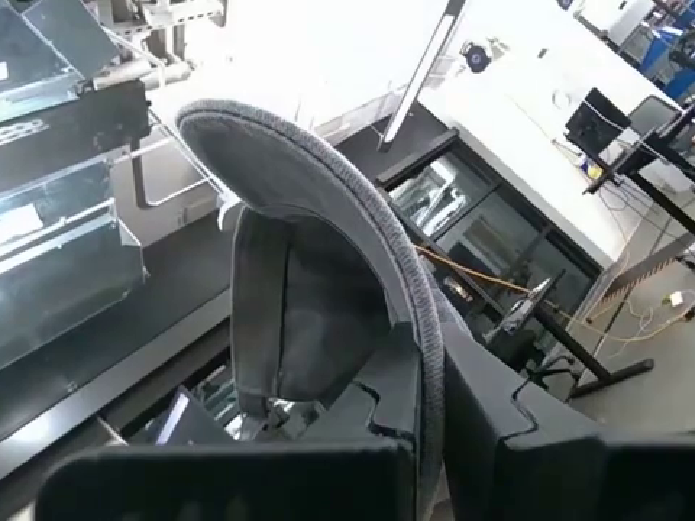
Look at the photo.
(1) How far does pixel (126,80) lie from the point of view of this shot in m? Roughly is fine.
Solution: Depth: 2.5 m.
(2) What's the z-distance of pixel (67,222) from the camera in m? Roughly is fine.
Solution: About 2.8 m from the camera.
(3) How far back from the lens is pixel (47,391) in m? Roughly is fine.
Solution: 3.2 m from the camera.
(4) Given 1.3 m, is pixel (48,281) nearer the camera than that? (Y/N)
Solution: N
